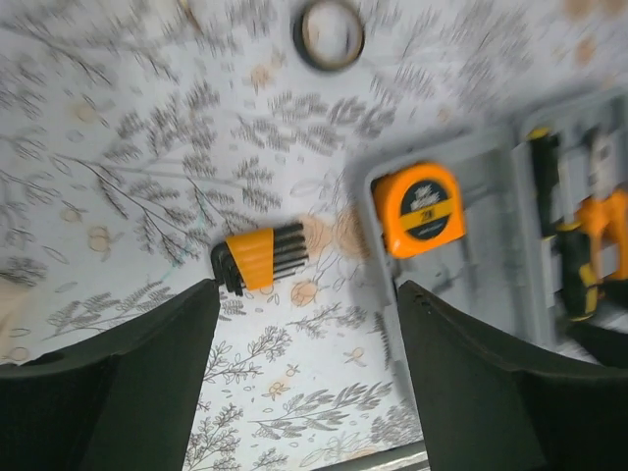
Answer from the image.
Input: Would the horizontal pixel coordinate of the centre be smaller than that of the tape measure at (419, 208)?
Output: Yes.
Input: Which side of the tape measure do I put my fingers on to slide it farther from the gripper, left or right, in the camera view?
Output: Left.
